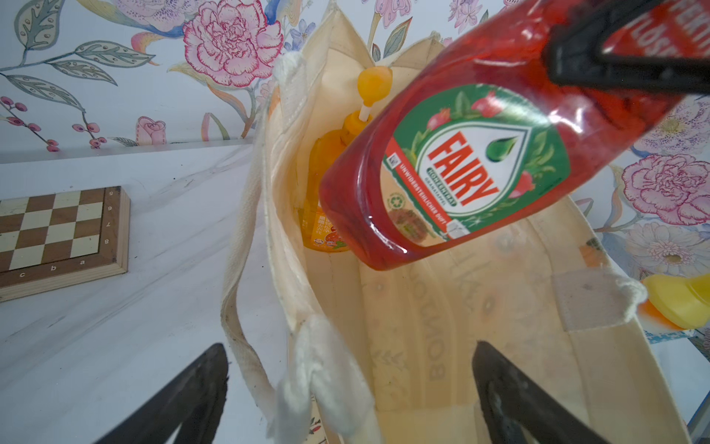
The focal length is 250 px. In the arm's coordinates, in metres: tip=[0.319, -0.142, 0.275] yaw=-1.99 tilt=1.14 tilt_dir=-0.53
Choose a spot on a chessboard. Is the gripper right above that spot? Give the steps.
Chessboard: at (63, 232)
Spot straight below the gripper: (351, 357)
Gap right in the picture ≈ -0.318 m
Gap up in the picture ≈ 0.159 m
Picture right, in the arm's axes = (cos(yaw), sin(yaw)) = (cos(-1.99), sin(-1.99)) = (-0.407, -0.913)
Picture up, in the arm's axes = (-sin(yaw), cos(yaw)) = (0.913, -0.407)
Move = gap right × picture right + gap up × picture up = -0.318 × (-0.407, -0.913) + 0.159 × (0.913, -0.407) = (0.275, 0.226) m
New position = tip + move = (0.319, -0.142) + (0.275, 0.226) = (0.594, 0.084) m
Distance to move = √(0.275² + 0.226²) = 0.356 m
Lined up (within 0.02 m)? 0.356 ≥ 0.02, so no
